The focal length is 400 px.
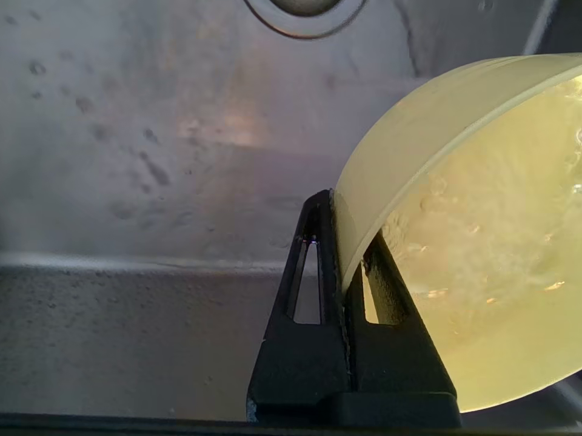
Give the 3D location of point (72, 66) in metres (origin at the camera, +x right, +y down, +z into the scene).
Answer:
(-0.146, -0.101, 0.265)

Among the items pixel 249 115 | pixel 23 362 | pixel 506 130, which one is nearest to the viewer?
pixel 506 130

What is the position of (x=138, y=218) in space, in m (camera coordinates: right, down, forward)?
(-0.123, 0.000, 0.322)

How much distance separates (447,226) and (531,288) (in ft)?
0.135

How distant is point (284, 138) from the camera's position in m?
0.338

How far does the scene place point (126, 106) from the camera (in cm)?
28.6

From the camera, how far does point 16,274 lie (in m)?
0.301

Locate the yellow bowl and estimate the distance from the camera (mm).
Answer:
(511, 242), 156 mm

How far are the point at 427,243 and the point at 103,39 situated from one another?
0.246 meters

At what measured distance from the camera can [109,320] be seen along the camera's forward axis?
28.7 centimetres

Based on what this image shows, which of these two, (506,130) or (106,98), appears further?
(106,98)

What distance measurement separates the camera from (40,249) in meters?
0.307

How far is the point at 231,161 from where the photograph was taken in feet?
1.084

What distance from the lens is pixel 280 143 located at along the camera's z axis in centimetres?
33.9

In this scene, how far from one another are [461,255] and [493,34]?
1.011 ft

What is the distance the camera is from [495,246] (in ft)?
0.514

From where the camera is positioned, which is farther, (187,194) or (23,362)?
(187,194)

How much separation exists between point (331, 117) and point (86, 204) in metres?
0.212
